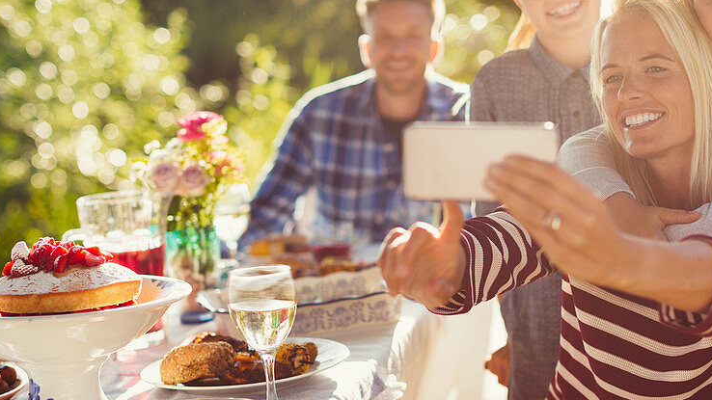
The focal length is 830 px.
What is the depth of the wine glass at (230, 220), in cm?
253.3
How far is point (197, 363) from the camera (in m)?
1.58
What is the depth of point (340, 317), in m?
2.06
